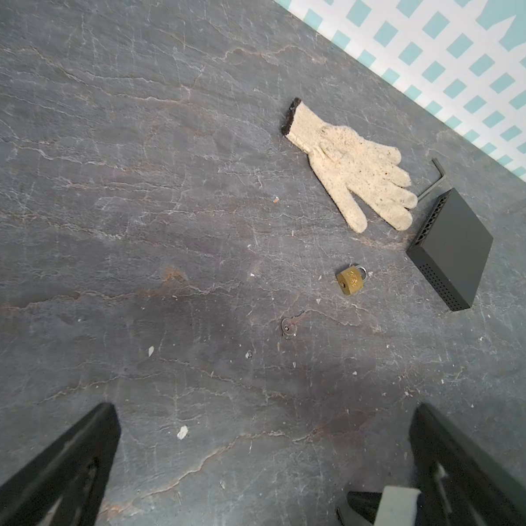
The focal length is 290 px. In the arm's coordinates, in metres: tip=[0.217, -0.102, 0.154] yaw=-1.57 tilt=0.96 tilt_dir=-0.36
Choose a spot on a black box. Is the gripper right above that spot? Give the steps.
Black box: at (448, 250)
Going straight down, the gripper lands at: (170, 405)
Error right in the picture ≈ 0.342 m
Error up in the picture ≈ 0.168 m
Picture right, in the arm's axes = (cos(yaw), sin(yaw)) = (cos(-1.57), sin(-1.57)) = (0.001, -1.000)
Picture up, in the arm's axes = (-sin(yaw), cos(yaw)) = (1.000, 0.001)
Move = error right · picture right + error up · picture up = 0.342 · (0.001, -1.000) + 0.168 · (1.000, 0.001) = (0.168, -0.342) m
Target = tip + move = (0.217, -0.102) + (0.168, -0.342) = (0.385, -0.444) m
Distance to move = √(0.168² + (-0.342)²) = 0.381 m
Lined up (within 0.02 m)? 0.381 ≥ 0.02, so no
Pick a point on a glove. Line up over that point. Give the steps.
Glove: at (354, 165)
Going straight down, the gripper lands at: (170, 405)
Error right in the picture ≈ 0.213 m
Error up in the picture ≈ 0.271 m
Picture right, in the arm's axes = (cos(yaw), sin(yaw)) = (cos(-1.57), sin(-1.57)) = (0.001, -1.000)
Picture up, in the arm's axes = (-sin(yaw), cos(yaw)) = (1.000, 0.001)
Move = error right · picture right + error up · picture up = 0.213 · (0.001, -1.000) + 0.271 · (1.000, 0.001) = (0.271, -0.213) m
Target = tip + move = (0.217, -0.102) + (0.271, -0.213) = (0.488, -0.315) m
Distance to move = √(0.271² + (-0.213)²) = 0.345 m
Lined up to begin with (within 0.02 m)? 0.345 ≥ 0.02, so no
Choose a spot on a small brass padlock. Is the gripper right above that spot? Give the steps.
Small brass padlock: at (351, 276)
Going straight down, the gripper lands at: (170, 405)
Error right in the picture ≈ 0.180 m
Error up in the picture ≈ 0.116 m
Picture right, in the arm's axes = (cos(yaw), sin(yaw)) = (cos(-1.57), sin(-1.57)) = (0.001, -1.000)
Picture up, in the arm's axes = (-sin(yaw), cos(yaw)) = (1.000, 0.001)
Move = error right · picture right + error up · picture up = 0.180 · (0.001, -1.000) + 0.116 · (1.000, 0.001) = (0.116, -0.180) m
Target = tip + move = (0.217, -0.102) + (0.116, -0.180) = (0.333, -0.282) m
Distance to move = √(0.116² + (-0.180)²) = 0.214 m
Lined up (within 0.02 m)? 0.214 ≥ 0.02, so no
